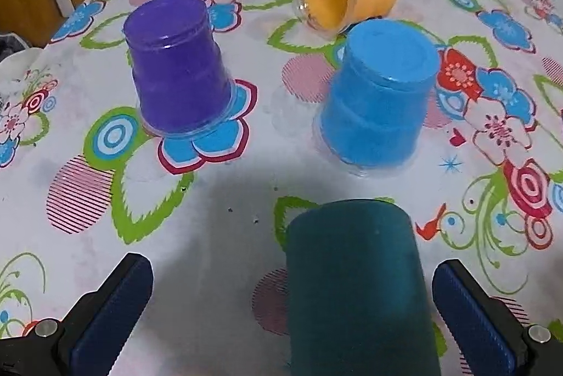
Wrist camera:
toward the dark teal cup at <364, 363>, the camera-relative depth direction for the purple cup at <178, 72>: closer
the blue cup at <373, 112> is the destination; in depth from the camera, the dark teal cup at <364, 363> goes farther
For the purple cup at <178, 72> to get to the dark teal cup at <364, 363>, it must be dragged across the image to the right.
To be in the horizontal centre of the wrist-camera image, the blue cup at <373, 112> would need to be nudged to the left.
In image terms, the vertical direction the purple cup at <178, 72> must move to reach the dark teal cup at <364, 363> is down.
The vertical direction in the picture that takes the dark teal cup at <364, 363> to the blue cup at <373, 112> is up.
